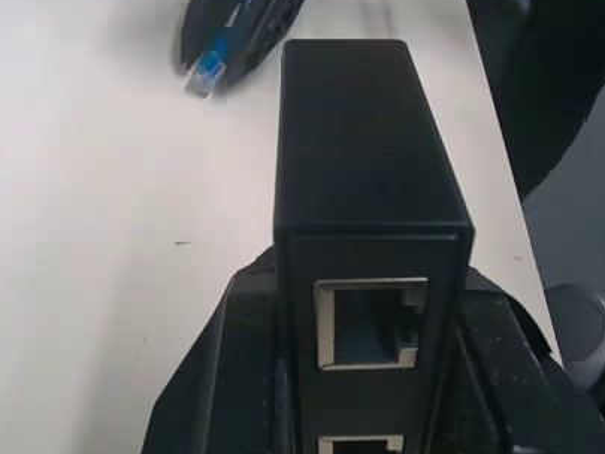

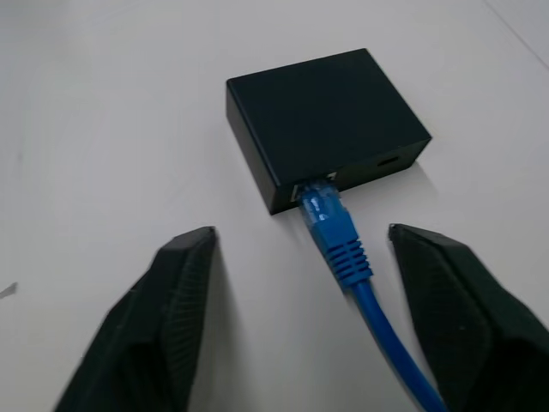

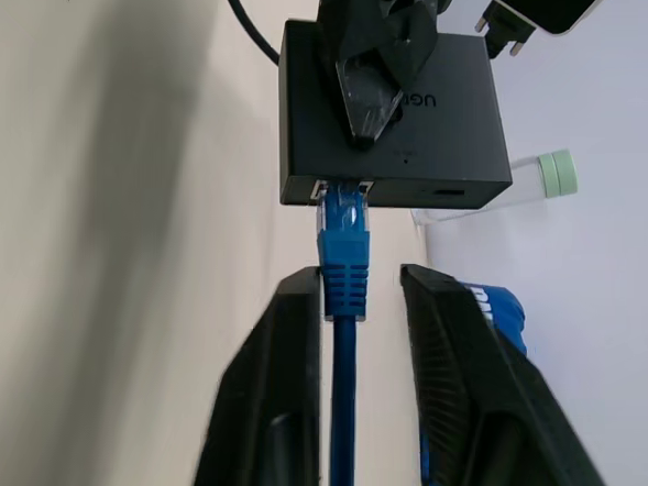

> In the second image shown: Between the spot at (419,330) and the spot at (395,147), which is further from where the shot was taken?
It's the spot at (395,147).
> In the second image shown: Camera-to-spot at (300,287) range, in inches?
It's about 4.1 inches away.
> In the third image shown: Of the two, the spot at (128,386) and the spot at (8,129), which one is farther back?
The spot at (128,386) is the farther one.
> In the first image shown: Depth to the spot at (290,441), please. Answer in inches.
The depth is 2.8 inches.
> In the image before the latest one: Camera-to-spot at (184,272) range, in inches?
Roughly 2.8 inches from the viewpoint.
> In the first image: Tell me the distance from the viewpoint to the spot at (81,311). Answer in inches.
Maybe 8.0 inches.
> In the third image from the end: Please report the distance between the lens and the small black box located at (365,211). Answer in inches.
Somewhere near 2.5 inches.
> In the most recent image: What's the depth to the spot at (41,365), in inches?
5.5 inches, roughly.
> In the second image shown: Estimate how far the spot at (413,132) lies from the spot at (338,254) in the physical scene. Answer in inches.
Roughly 1.8 inches.
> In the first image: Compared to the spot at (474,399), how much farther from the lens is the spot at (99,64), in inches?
8.9 inches.
